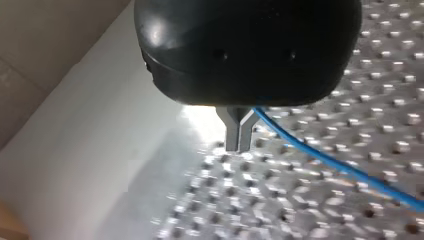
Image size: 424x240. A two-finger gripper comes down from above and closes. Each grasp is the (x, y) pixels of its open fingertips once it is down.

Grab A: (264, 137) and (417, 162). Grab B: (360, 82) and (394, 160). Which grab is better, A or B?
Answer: A

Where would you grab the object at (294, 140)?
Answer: [[252, 169], [325, 131]]

